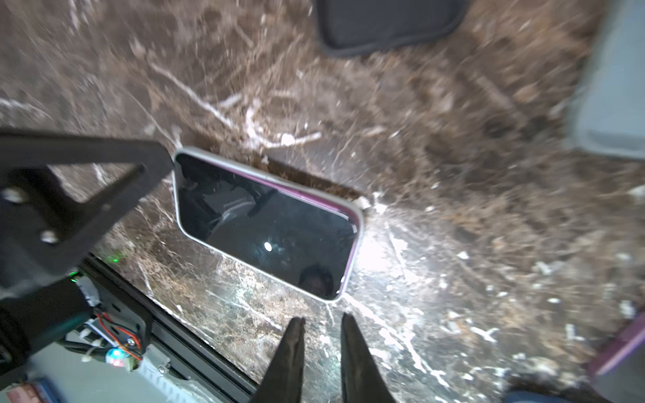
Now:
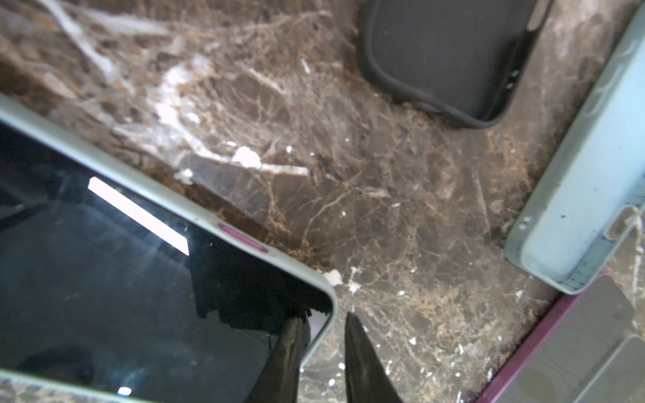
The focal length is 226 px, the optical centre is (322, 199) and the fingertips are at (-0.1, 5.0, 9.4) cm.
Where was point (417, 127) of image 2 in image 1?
[391, 65]
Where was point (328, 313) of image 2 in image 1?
[357, 225]
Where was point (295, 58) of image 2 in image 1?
[293, 72]
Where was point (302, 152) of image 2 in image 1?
[314, 124]
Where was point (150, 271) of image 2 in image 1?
[264, 211]
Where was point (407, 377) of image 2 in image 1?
[471, 293]
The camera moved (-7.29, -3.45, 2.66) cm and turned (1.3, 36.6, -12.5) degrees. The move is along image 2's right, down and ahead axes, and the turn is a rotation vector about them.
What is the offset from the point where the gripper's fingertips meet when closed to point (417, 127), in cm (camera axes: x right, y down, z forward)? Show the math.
In image 1: (391, 65)
Lens distortion: small
With the camera's turn undone = (391, 65) rotated by (-1.3, -36.6, 12.5) degrees = (270, 76)
Disparity in x = 270 - 417 = -147 px
Pixels from centre = 270 - 322 = -52 px
Depth = (focal length * move right - pixels from centre * move ahead) / disparity = (226 * (-7.29) - (-52) * 2.66) / (-147) = (-1647.54 - (-138.32)) / (-147) = -1509.22 / (-147) = 10.3 cm
Right of the camera ≈ 4.3 cm
Down from the camera ≈ -3.1 cm
Offset = (right, down, depth) - fingertips = (4.3, -3.1, 10.3) - (-0.1, 5.0, 9.4) = (4.4, -8.1, 0.9) cm
Between the fingers? no
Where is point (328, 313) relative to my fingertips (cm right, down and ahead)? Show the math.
In image 1: (357, 225)
Lens distortion: small
With the camera's turn undone = (357, 225) rotated by (-1.3, -36.6, 12.5) degrees = (195, 224)
Disparity in x = 195 - 328 = -133 px
Pixels from centre = 195 - 322 = -127 px
Depth = (focal length * move right - pixels from centre * move ahead) / disparity = (226 * (-7.29) - (-127) * 2.66) / (-133) = (-1647.54 - (-337.82)) / (-133) = -1309.72 / (-133) = 9.8 cm
Right of the camera ≈ 0.3 cm
Down from the camera ≈ 4.6 cm
Offset = (right, down, depth) - fingertips = (0.3, 4.6, 9.8) - (-0.1, 5.0, 9.4) = (0.4, -0.4, 0.4) cm
Between the fingers? maybe
